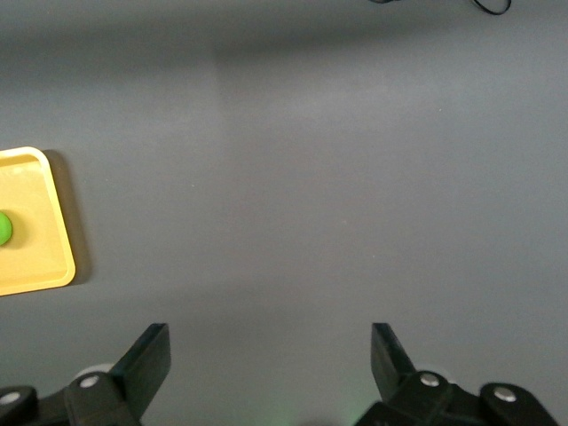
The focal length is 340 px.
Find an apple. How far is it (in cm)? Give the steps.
Position in the image: (4, 229)
Edge pixels: (6, 216), (6, 242)
Apparent span = 242 - 216 = 26 px
Real span ≈ 5.1 cm
Distance from the camera = focal length · real span / apparent span = 340 · 5.1 / 26 = 66.7 cm
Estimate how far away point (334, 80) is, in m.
0.612
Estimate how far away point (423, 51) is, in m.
0.600
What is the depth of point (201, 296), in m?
0.682
